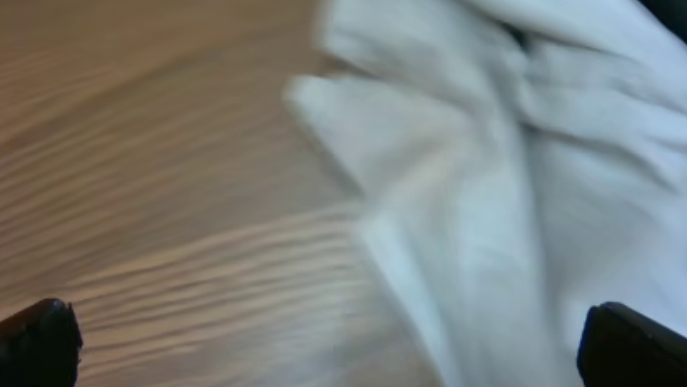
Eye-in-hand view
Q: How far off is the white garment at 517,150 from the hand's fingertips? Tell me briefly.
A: Around 19.4cm, I'd say.
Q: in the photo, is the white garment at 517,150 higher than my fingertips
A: Yes.
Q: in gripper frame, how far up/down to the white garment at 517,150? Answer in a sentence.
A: The gripper should go 4.7cm down.
